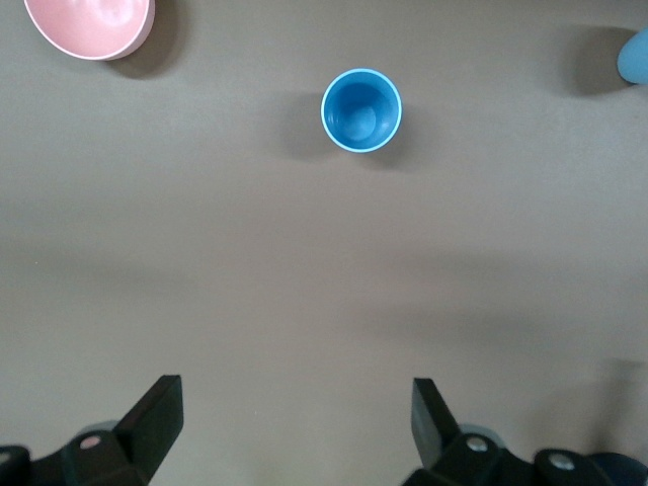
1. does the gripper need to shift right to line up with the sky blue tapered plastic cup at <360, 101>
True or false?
True.
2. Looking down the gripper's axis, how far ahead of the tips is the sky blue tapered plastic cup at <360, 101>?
Roughly 32.5 cm.
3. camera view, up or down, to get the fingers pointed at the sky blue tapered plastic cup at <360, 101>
Up.
